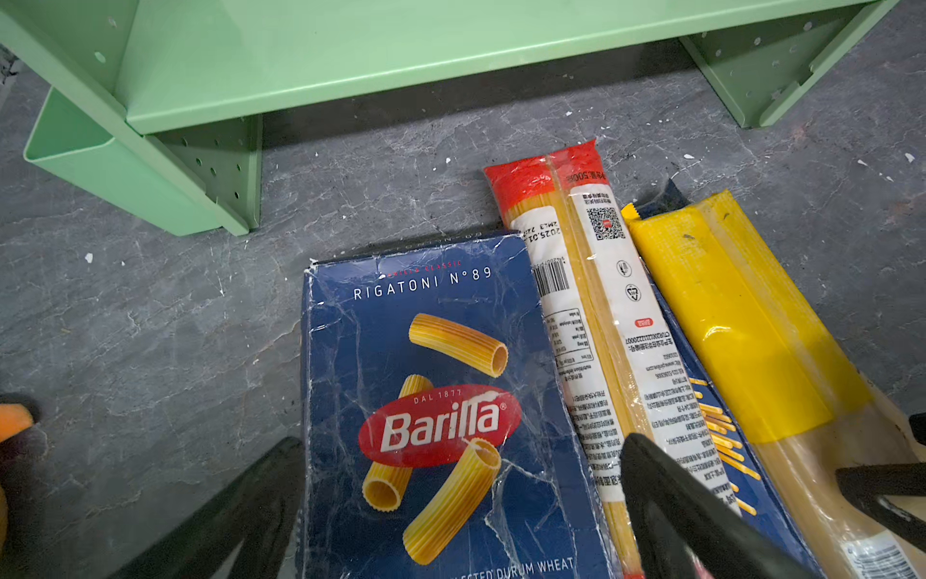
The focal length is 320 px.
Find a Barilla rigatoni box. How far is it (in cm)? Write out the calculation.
Position in the image: (451, 487)
Edges: (303, 406), (564, 406)
Span in pixels = 564 - 303 = 261 px
Physical span ≈ 13.8 cm
Depth = focal length * physical span / span in pixels = 320 * 13.8 / 261 = 16.9 cm
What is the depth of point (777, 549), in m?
0.057
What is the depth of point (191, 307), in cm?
26.9
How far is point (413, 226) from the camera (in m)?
0.293
